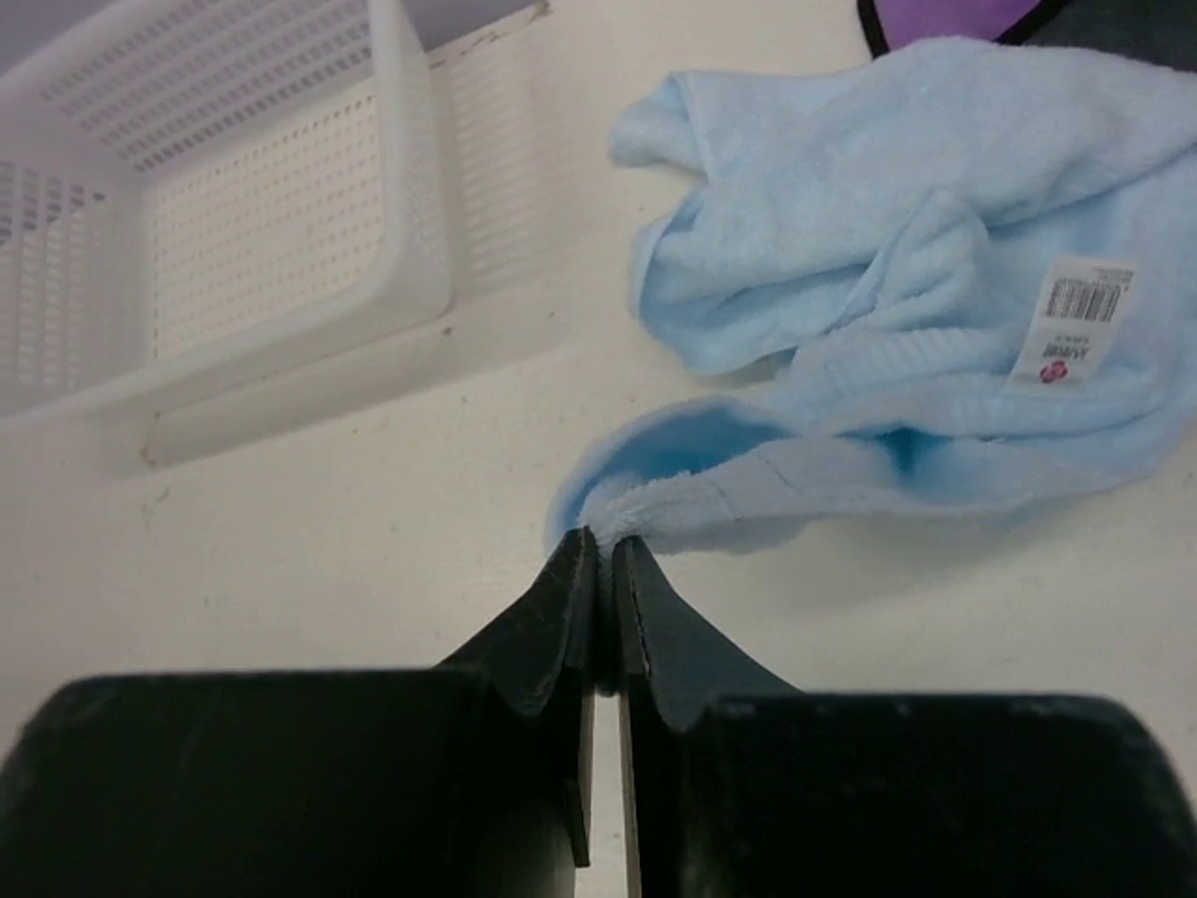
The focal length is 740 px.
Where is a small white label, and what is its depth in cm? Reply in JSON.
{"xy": [1087, 294], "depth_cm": 25.8}
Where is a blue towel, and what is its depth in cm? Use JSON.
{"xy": [887, 210], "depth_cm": 30.7}
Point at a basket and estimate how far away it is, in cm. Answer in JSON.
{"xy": [221, 210], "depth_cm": 54.5}
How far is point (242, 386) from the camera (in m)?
0.51
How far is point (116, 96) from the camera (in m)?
0.51
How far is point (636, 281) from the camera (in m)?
0.35
